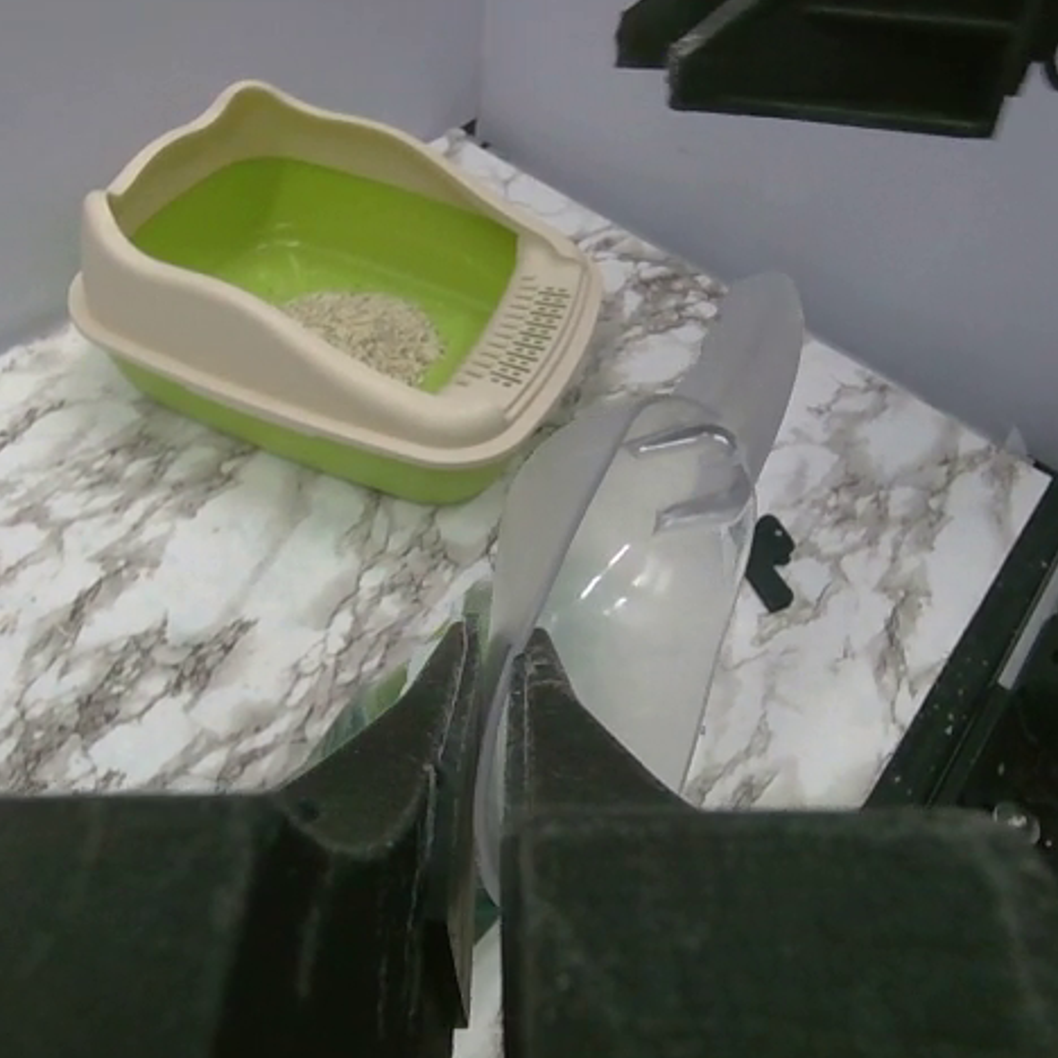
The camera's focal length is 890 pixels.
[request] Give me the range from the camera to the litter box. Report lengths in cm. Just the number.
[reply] 77.6
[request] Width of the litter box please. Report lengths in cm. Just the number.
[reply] 34.2
